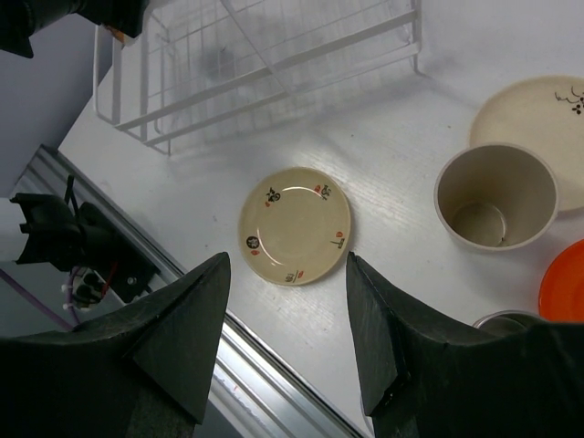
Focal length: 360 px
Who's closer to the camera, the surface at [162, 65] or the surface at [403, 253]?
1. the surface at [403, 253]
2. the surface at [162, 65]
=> 1
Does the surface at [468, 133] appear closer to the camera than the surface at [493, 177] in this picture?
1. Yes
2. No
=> 2
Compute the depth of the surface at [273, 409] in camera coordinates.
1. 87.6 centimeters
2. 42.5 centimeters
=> 2
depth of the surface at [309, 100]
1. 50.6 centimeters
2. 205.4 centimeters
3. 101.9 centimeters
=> 1
